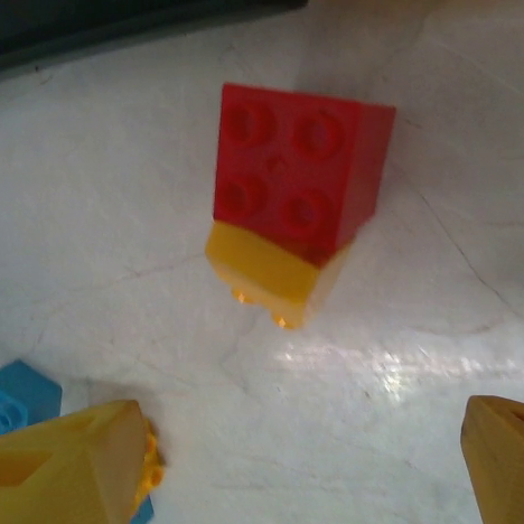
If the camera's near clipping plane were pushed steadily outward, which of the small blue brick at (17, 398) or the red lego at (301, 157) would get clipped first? the red lego
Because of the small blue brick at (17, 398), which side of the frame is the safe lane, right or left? right
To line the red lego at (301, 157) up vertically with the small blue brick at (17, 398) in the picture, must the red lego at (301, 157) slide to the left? yes
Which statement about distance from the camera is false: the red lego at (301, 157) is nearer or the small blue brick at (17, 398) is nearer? the small blue brick is nearer
